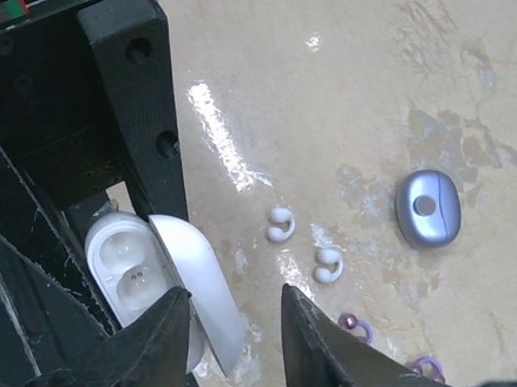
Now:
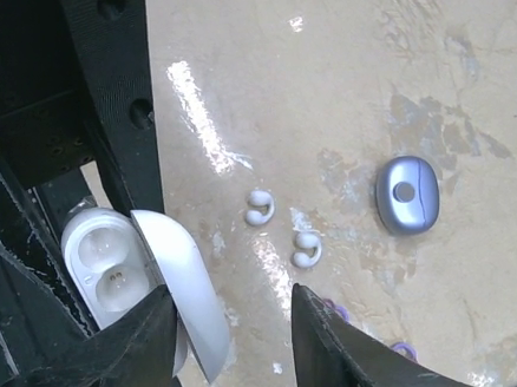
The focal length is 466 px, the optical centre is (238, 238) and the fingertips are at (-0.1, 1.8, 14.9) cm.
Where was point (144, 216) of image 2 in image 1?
[162, 221]
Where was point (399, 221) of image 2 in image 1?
[420, 234]
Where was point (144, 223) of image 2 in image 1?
[162, 227]
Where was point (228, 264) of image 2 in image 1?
[250, 281]
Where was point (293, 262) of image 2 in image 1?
[315, 278]
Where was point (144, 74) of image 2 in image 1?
[170, 110]
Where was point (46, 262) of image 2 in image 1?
[82, 284]
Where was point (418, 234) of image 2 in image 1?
[440, 247]
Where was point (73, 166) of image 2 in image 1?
[104, 187]
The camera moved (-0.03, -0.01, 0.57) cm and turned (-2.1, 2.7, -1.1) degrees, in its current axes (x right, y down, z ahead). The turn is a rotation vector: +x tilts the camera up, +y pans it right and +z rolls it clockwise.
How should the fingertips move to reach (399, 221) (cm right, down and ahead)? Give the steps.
Same point in image 1: (420, 234)
Lens distortion: small
Corrected for the turn = (420, 234) rotated by (2.1, -2.7, 1.1) degrees = (395, 220)
Shift in x = 395 − 399 = -4 px, too small to triangulate
Depth ≈ 36.0 cm
Right of the camera = (x − centre x) × depth / focal length = (399 − 238) × 36.0 / 466 = 12.4 cm
Down from the camera = (y − centre y) × depth / focal length = (221 − 238) × 36.0 / 466 = -1.3 cm
Offset = (right, down, depth) − fingertips = (12.4, -1.3, 36.0) − (-0.1, 1.8, 14.9) = (12.5, -3.1, 21.1) cm
Is that point where the fingertips would close? no
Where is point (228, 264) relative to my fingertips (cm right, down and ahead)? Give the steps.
Same point in image 1: (250, 281)
Lens distortion: small
Corrected for the turn = (250, 281) rotated by (2.1, -2.7, 1.1) degrees = (227, 264)
Shift in x = 227 − 228 = -1 px, too small to triangulate
Depth ≈ 36.5 cm
Right of the camera = (x − centre x) × depth / focal length = (228 − 238) × 36.5 / 466 = -0.8 cm
Down from the camera = (y − centre y) × depth / focal length = (264 − 238) × 36.5 / 466 = 2.0 cm
Offset = (right, down, depth) − fingertips = (-0.8, 2.0, 36.5) − (-0.1, 1.8, 14.9) = (-0.7, 0.2, 21.6) cm
Is that point where the fingertips would close? no
